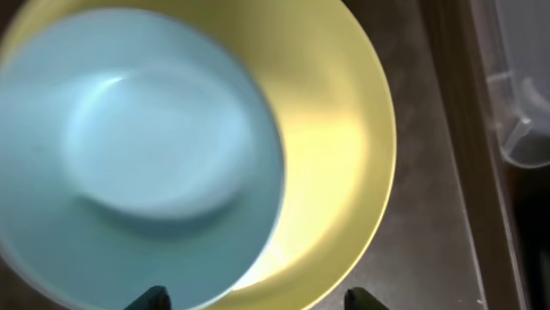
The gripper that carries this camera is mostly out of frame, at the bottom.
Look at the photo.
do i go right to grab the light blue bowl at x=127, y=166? no
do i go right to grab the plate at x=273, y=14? yes
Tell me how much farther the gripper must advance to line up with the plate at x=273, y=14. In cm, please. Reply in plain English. Counting only the direction the gripper points, the plate at x=273, y=14 is ahead of the jaw tips by 11.5 centimeters.
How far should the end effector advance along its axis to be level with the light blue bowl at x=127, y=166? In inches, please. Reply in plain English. Ignoring sideways offset, the light blue bowl at x=127, y=166 is ahead of the fingertips along the tool axis by 3.6 inches.
